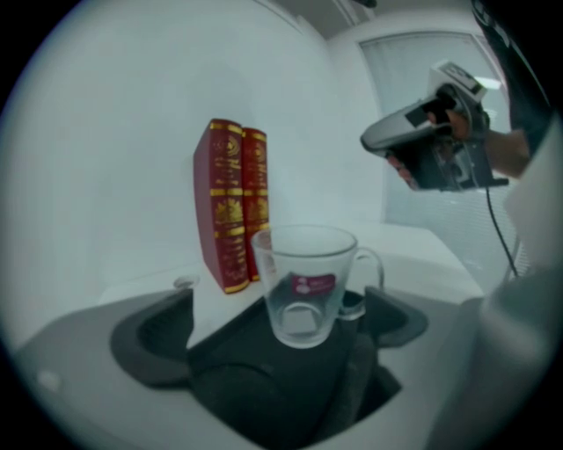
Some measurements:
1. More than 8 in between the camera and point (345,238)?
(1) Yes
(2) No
2
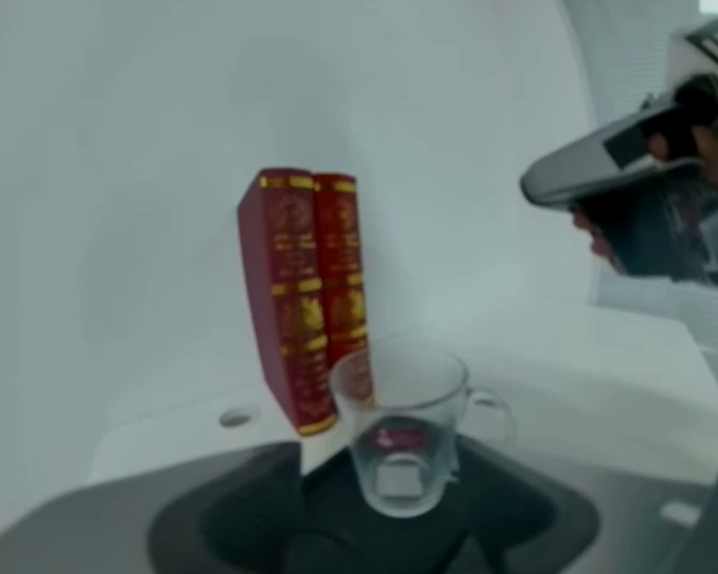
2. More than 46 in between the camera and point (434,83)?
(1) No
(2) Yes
1
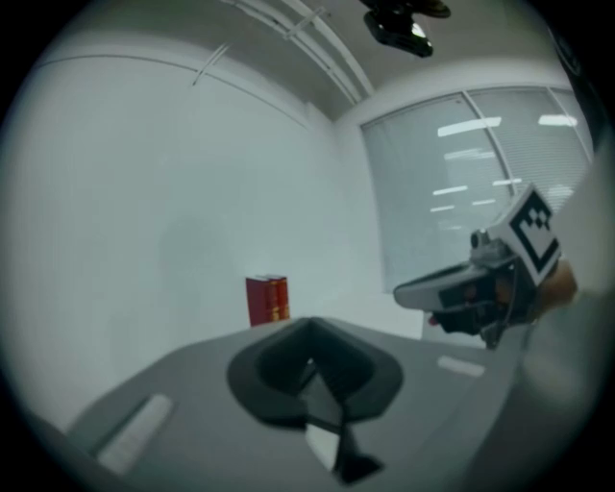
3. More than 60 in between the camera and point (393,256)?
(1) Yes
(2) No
2
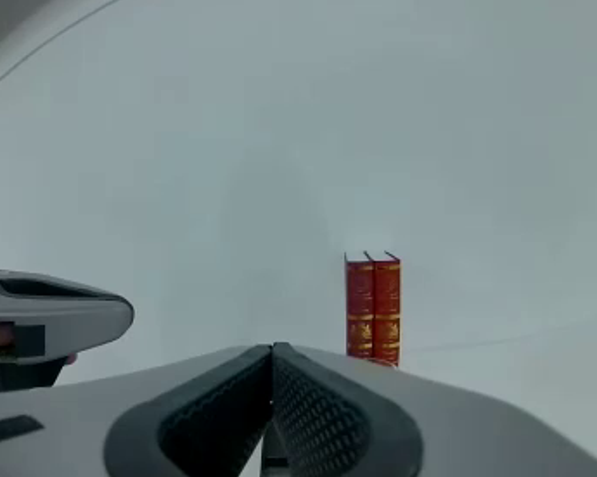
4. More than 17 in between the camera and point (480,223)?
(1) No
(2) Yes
2
